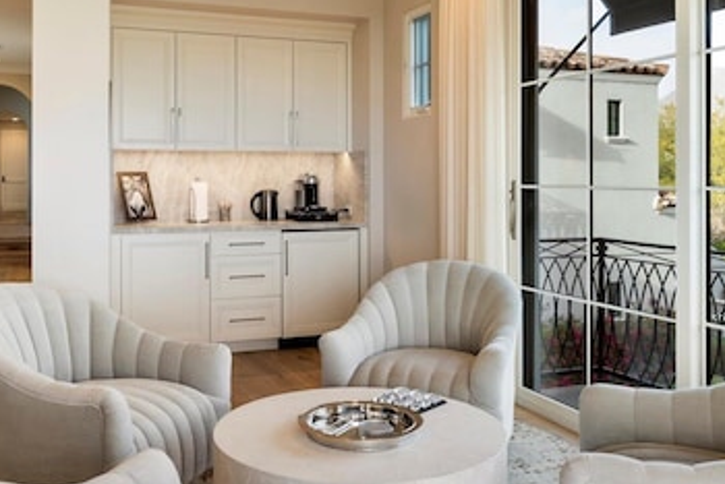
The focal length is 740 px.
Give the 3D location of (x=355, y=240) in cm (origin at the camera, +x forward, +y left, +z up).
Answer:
(545, 6, 1)

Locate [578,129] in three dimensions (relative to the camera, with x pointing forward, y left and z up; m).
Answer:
(3.63, -1.04, 0.55)

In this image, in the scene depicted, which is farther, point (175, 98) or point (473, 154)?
point (175, 98)

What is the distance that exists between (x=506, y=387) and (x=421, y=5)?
112 inches

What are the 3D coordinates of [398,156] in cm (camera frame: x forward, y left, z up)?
(520, -25, 61)

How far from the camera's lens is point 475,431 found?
90.3 inches

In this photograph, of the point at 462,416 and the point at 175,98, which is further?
the point at 175,98

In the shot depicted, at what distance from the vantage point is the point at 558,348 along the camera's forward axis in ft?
12.7

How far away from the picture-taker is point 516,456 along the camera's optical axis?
332 centimetres

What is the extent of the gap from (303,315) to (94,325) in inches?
96.5

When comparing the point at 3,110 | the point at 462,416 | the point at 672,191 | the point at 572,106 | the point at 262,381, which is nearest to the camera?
the point at 462,416

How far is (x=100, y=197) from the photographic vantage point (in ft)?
11.5

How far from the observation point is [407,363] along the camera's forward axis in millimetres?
3186

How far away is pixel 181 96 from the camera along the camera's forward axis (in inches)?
204

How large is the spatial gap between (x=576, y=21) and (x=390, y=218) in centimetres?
213

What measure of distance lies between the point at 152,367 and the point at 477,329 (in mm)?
1424

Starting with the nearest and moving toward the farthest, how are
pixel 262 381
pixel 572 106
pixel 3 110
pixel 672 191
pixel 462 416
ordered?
pixel 462 416 < pixel 672 191 < pixel 572 106 < pixel 262 381 < pixel 3 110

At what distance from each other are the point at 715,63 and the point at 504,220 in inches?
54.7

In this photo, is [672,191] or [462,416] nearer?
[462,416]

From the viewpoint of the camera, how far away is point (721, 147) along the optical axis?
2896 mm

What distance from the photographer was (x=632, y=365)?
342cm

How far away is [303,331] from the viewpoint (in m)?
5.39

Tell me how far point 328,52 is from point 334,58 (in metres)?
0.07
